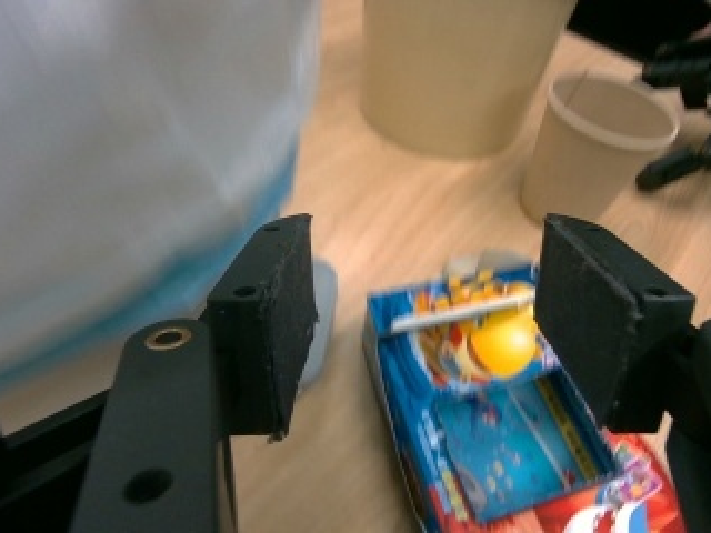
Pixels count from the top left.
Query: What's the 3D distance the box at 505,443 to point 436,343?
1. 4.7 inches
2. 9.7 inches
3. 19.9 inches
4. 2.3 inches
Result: 4
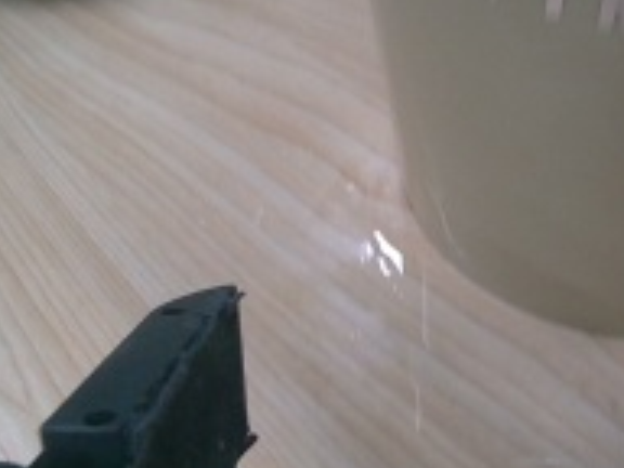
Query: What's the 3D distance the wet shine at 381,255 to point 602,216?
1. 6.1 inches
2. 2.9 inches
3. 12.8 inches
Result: 2
